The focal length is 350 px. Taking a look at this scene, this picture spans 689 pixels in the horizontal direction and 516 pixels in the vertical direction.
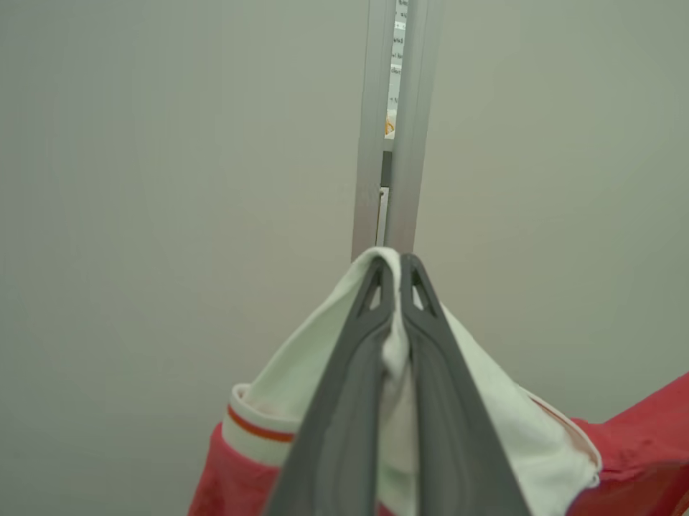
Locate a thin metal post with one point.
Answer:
(401, 143)

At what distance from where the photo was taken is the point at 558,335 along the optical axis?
1.871 ft

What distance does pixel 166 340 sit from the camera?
0.459 m

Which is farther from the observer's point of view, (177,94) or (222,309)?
(222,309)

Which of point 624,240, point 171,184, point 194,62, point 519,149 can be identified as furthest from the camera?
point 624,240

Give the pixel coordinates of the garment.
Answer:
[669, 437]

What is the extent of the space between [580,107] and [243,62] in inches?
18.16

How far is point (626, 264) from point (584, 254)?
0.107 metres

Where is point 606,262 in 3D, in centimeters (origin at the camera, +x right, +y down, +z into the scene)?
(44.8, 0.9, 55.0)

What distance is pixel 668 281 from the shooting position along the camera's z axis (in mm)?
608

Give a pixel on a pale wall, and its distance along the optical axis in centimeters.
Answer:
(101, 216), 40.5 centimeters

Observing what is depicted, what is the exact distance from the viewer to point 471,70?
41.1cm

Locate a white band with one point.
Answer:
(258, 423)

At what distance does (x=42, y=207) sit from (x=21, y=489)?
39.5 centimetres

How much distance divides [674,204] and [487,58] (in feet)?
1.570

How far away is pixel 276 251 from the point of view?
1.455 feet

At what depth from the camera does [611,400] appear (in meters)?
0.649

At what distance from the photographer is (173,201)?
1.348 feet

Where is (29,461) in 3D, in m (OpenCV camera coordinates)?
(-0.413, 0.269, 0.482)

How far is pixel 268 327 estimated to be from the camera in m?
0.466

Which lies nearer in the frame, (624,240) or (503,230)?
(503,230)
